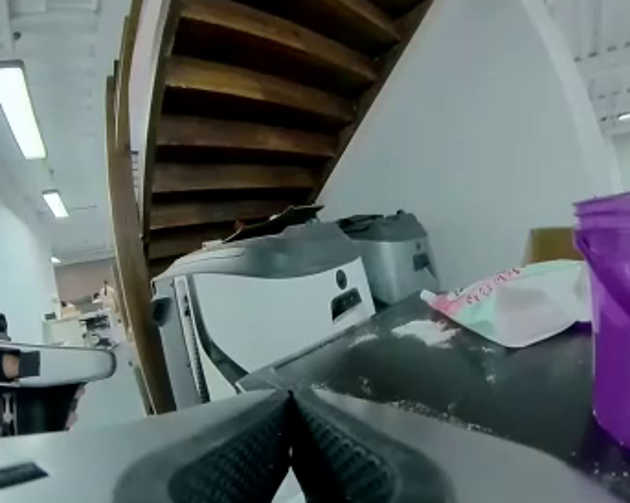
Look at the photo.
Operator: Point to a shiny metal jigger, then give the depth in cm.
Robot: Shiny metal jigger not found
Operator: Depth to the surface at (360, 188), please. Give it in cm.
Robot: Approximately 173.3 cm
